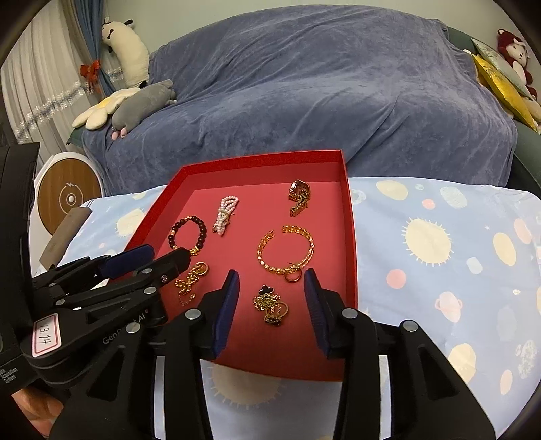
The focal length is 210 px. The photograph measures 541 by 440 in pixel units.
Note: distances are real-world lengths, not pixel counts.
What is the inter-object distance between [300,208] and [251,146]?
52.0 centimetres

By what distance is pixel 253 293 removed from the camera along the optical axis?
7.40 inches

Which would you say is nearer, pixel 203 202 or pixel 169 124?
pixel 203 202

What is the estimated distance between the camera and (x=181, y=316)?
73mm

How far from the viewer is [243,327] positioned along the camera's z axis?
0.542 feet

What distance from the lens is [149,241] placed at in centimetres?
23.5

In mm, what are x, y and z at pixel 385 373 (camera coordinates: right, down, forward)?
(90, 121, 112)

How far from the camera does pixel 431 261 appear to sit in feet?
0.54

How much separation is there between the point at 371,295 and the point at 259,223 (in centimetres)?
14.8

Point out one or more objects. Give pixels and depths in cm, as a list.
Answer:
- light blue cloth (440,244): 17.5 cm

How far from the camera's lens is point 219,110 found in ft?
2.24

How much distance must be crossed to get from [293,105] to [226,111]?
0.795 ft

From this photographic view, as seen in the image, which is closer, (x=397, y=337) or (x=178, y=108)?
(x=397, y=337)

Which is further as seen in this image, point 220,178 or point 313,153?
point 220,178

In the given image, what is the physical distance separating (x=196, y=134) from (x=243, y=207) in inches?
23.17

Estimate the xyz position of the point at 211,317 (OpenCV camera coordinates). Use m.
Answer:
(-0.025, 0.041, 0.077)

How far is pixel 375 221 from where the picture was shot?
21.6 centimetres

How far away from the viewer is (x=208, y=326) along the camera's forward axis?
73 millimetres
